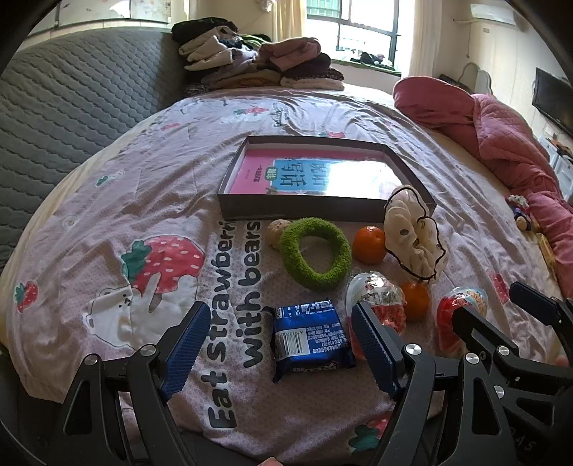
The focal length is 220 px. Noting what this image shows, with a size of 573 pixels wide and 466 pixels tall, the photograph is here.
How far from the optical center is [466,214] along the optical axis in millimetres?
287

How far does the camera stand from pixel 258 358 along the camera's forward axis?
16.3 centimetres

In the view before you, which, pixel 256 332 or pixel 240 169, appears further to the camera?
pixel 240 169

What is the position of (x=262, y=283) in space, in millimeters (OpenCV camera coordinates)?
(-20, 37, 212)

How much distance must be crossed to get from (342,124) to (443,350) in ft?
1.980

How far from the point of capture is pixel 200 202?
0.996ft

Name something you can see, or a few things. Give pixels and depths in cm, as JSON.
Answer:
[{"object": "blue biscuit packet", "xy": [310, 337], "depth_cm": 15.6}, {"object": "small beige ball", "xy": [278, 231], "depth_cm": 22.7}, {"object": "white scrunchie", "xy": [412, 237], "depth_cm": 18.5}, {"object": "shallow dark box", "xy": [322, 212], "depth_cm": 26.9}, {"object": "patterned bedsheet", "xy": [143, 201], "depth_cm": 30.4}, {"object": "green scrunchie", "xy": [294, 247], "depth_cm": 19.8}]

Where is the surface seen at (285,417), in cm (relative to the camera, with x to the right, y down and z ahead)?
(0.2, 13.2, 13.3)

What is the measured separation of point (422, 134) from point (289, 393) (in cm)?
73.7

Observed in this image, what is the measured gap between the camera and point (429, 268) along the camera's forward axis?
0.180m

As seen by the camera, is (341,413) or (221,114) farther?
(221,114)

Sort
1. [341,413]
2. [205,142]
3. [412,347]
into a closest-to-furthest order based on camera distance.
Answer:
1. [412,347]
2. [341,413]
3. [205,142]

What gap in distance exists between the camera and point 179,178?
34.3cm

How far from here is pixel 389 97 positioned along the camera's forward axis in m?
1.069

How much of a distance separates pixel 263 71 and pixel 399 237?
4.439 feet

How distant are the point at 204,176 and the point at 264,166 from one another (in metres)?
0.107

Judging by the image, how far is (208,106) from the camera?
0.676m

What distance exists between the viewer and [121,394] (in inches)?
4.80
